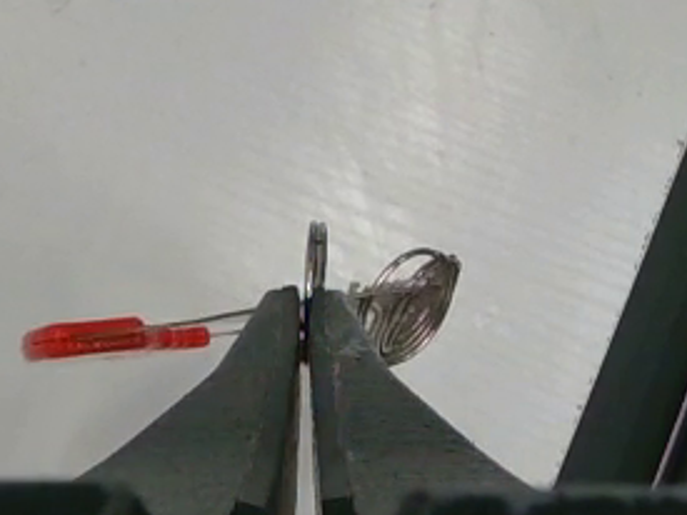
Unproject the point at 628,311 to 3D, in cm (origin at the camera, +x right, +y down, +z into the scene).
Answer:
(9.9, 1.8, 34.6)

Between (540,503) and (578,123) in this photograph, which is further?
(578,123)

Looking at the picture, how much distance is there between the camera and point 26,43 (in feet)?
1.127

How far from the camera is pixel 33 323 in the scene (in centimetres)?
33.2

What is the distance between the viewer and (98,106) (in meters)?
0.342

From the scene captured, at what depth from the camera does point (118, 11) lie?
34.7 centimetres

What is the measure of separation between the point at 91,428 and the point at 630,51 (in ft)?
0.760

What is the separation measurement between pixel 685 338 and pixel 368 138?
130mm

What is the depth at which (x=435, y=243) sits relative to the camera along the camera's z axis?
13.50 inches

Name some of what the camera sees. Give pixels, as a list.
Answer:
- limp keyring (405, 296)

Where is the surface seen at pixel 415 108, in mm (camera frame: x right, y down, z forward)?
(26, -53, 348)

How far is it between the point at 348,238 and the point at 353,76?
0.058m

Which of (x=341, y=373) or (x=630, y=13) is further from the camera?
(x=630, y=13)

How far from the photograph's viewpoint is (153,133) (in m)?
0.342

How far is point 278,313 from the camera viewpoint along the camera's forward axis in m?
0.137

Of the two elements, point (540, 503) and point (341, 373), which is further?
point (341, 373)

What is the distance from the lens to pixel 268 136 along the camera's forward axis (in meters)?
0.344

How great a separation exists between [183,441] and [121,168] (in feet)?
0.863
